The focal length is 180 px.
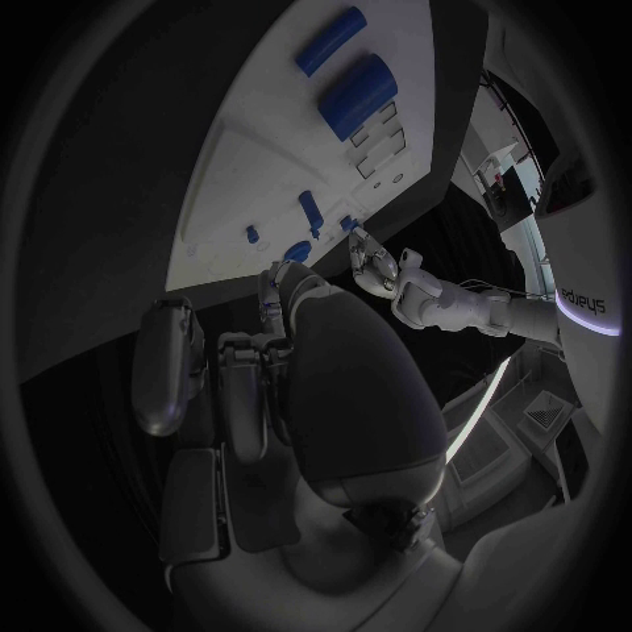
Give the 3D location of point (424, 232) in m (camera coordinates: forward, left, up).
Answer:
(1.011, -0.772, 0.449)

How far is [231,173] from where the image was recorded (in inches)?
4.52

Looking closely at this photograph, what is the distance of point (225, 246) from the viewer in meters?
0.214

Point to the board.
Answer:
[263, 158]

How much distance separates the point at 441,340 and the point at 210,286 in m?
1.257

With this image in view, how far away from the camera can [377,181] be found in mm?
245

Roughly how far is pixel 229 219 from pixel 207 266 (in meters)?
0.099

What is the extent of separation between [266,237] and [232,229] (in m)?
0.068

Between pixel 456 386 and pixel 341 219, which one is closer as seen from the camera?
pixel 341 219

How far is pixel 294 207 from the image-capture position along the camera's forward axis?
206mm

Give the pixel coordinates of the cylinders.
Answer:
(357, 90)

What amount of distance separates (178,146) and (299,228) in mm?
199

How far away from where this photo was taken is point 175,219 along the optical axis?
0.442ft

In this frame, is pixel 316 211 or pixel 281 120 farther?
pixel 316 211

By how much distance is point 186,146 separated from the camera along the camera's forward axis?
8.8cm

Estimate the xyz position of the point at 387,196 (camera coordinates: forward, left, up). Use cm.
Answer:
(31.7, -15.9, 19.6)

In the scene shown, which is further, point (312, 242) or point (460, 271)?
point (460, 271)

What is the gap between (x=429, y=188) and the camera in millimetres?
390

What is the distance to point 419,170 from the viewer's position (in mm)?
268
